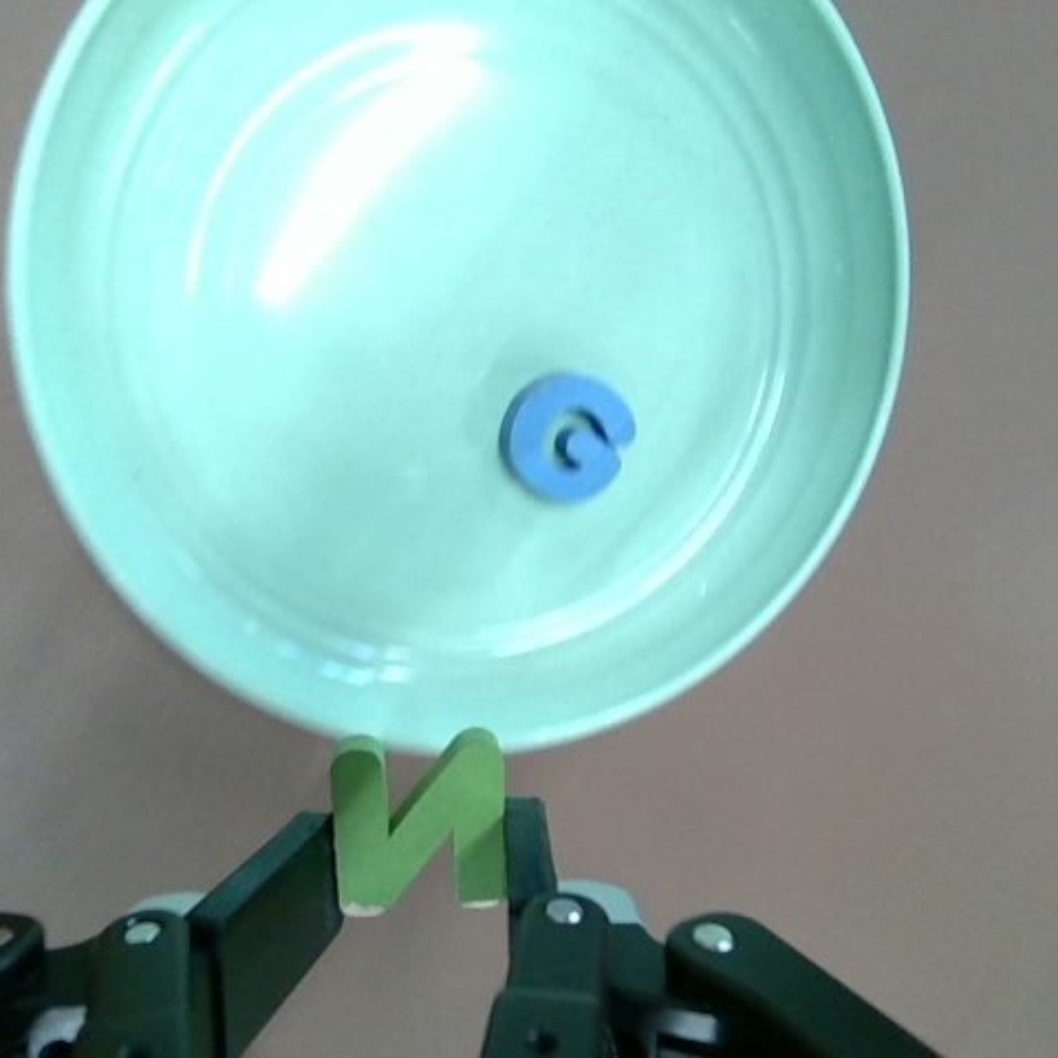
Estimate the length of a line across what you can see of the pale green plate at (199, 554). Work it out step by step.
True span ≈ 20.2 cm
Edges: (18, 375), (898, 375)
Span in pixels = 898 − 18 = 880 px
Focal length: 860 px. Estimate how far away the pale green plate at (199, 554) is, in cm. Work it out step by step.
Depth = focal length × true span ÷ span in pixels = 860 × 20.2 ÷ 880 = 19.7 cm
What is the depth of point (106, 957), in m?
0.102
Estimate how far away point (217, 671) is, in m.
0.201
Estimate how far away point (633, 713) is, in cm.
22.1
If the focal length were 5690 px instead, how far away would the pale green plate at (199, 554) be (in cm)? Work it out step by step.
Depth = focal length × true span ÷ span in pixels = 5690 × 20.2 ÷ 880 = 130.6 cm
